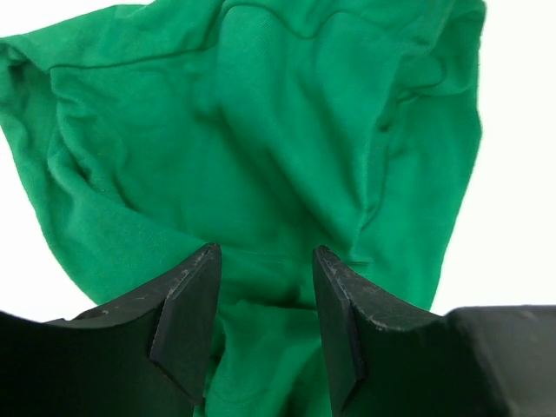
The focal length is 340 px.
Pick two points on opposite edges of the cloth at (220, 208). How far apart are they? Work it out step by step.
Real span ≈ 22.9 cm
Opposite edges: (35, 208), (458, 208)
Apparent span = 458 - 35 = 423 px
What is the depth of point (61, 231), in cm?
15.6
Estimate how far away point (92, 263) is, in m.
0.15
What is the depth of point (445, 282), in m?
0.22
